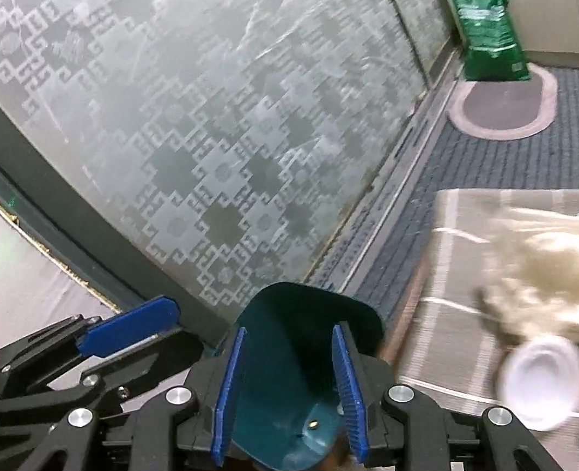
Question: Distance of the point at x=369, y=107 from the lens? Use mm.
Answer: 718

Question: How far back from the lens is the point at x=323, y=364? Use mm.
Answer: 592

Question: What distance is the point at x=419, y=319 from the camera at? Use mm.
Answer: 152

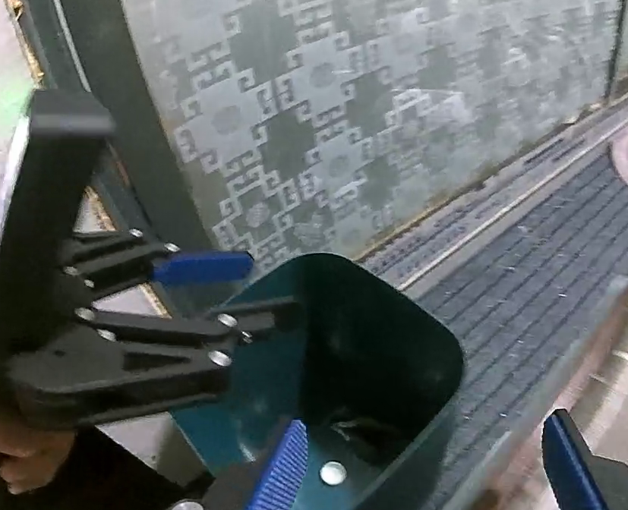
Question: Distance of the point at x=591, y=366 from the lens? Use mm.
Answer: 148

Question: How far back from the lens is the point at x=195, y=141? Use mm.
Answer: 416

Question: What distance is the point at x=461, y=291 from the camera at? Use mm.
Answer: 743

